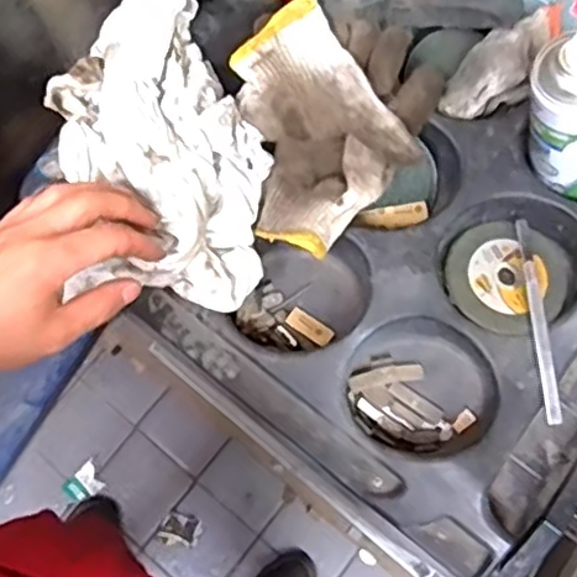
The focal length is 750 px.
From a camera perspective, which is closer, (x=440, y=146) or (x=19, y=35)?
(x=440, y=146)

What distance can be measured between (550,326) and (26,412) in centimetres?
108.8

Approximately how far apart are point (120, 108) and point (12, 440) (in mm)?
1040

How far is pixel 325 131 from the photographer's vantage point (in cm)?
57.9

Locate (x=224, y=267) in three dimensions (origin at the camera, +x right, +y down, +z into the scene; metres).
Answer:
(-0.050, -0.017, 0.579)

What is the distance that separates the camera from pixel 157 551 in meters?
1.406

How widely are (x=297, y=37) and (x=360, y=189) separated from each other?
0.412ft

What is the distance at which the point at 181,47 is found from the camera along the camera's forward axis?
1.836 feet

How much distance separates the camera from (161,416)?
4.856 feet

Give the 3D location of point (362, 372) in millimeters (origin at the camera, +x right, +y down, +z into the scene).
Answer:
(61, 69, 631)

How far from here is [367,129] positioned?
1.884ft

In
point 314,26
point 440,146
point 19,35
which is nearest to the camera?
point 314,26

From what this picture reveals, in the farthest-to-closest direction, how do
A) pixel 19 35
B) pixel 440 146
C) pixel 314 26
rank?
pixel 19 35 > pixel 440 146 > pixel 314 26

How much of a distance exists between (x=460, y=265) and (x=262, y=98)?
0.211m

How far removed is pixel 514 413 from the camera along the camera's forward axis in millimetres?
588

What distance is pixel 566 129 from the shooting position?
525 millimetres

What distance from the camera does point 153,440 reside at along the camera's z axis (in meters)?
1.468

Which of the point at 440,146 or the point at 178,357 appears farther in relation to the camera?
the point at 178,357

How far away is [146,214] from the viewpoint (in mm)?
520

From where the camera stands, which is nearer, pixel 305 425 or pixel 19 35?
pixel 305 425

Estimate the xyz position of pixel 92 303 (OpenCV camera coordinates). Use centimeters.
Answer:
(-12.8, 0.9, 48.7)

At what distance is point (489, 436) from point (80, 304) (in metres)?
0.319

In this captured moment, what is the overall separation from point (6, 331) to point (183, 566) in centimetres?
106.9
